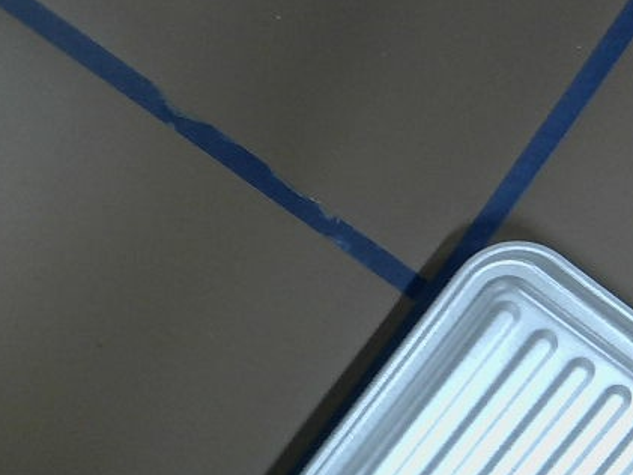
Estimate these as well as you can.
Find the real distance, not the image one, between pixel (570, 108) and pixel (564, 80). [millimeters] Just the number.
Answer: 11
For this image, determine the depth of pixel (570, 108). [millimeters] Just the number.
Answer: 274
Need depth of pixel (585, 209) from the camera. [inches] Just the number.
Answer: 10.9
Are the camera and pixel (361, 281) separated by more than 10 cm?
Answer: Yep
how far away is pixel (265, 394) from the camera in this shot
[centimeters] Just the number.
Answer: 28.7
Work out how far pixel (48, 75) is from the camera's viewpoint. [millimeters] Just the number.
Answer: 280
